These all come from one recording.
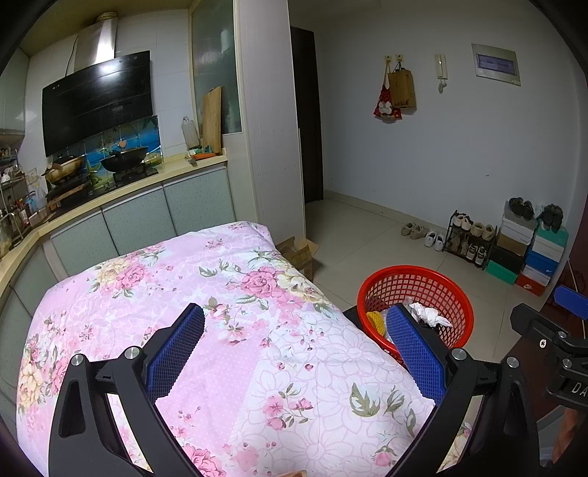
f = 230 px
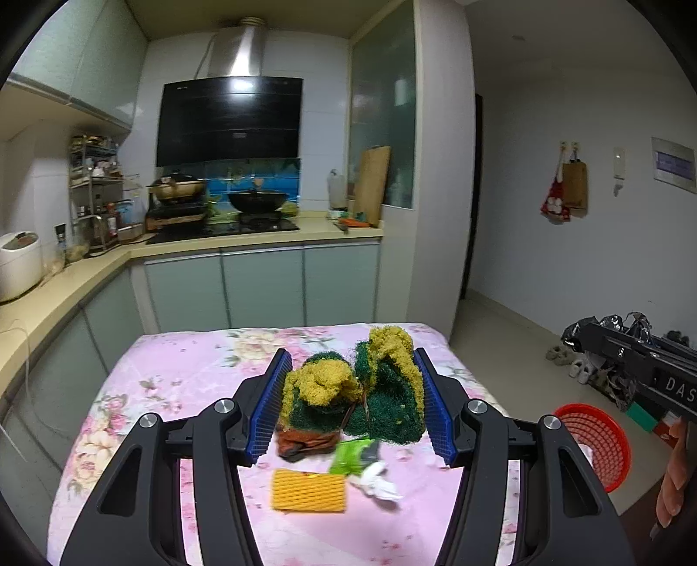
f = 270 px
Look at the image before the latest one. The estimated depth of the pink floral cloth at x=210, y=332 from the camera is 28.2 cm.
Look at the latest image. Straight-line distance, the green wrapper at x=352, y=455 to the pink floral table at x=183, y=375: 30.9 cm.
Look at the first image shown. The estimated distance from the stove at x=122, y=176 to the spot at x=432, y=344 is 151.9 cm.
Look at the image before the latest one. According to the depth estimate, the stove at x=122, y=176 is 103.7 cm from the camera.
